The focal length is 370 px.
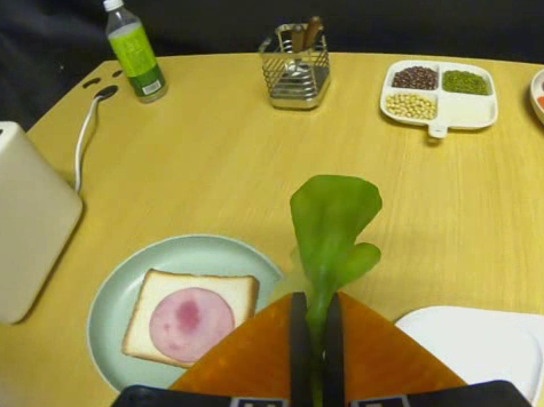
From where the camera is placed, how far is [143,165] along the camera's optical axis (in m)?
0.50

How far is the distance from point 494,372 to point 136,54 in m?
0.66

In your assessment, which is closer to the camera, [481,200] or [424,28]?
[481,200]

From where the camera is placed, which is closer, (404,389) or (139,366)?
(404,389)

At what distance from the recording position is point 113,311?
32.5 centimetres

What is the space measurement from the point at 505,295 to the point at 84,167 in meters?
0.56

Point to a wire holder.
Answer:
(294, 68)

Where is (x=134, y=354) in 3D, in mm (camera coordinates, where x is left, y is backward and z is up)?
(121, -287, -154)

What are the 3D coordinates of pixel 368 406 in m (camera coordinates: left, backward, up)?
(-0.019, -0.072, -0.054)

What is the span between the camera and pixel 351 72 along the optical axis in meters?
0.57

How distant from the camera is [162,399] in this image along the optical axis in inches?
2.98

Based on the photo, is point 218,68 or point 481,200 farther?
point 218,68

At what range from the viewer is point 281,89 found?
505 mm

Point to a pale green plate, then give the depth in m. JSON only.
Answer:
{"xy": [120, 295], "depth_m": 0.335}

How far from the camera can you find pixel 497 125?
410 mm

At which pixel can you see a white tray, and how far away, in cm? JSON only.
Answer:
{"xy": [482, 345], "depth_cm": 24.2}

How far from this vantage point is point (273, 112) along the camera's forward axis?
52.8 cm

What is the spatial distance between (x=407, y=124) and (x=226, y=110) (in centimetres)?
27.2

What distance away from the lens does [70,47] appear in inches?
32.07

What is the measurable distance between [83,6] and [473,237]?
947 millimetres

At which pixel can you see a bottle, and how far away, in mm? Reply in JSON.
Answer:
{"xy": [135, 50], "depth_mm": 541}

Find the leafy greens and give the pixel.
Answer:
(334, 238)
